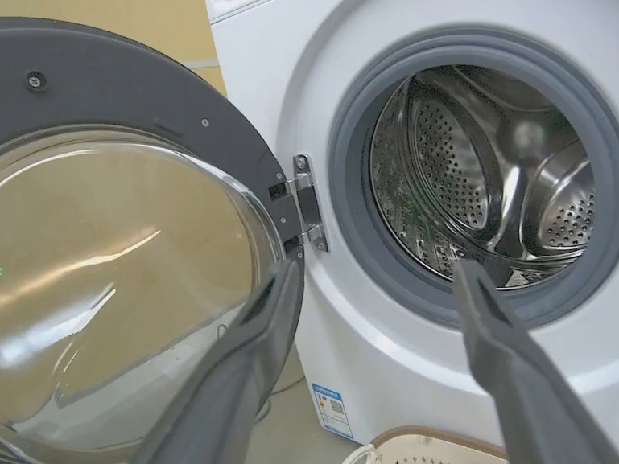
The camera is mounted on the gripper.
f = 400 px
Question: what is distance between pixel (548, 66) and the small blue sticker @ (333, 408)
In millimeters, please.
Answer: Approx. 626mm.

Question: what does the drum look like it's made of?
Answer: it looks like shiny metal, probably stainless steel.

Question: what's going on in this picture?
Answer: a gripper's two grey fingers are in front of a front-loading washing machine with its round door wide open and its drum showing.

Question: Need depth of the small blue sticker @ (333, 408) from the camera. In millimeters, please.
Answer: Approx. 702mm.

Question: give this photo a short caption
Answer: open front-loading washer

